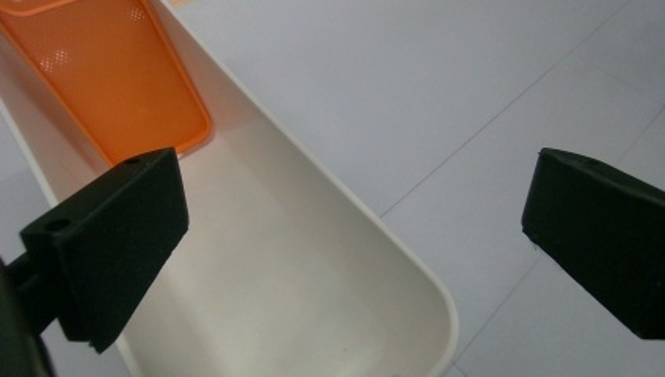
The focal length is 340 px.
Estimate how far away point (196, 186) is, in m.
0.24
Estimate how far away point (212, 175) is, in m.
0.25
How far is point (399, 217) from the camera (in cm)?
23.8
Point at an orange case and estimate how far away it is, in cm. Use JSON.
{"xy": [110, 80], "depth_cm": 21.6}
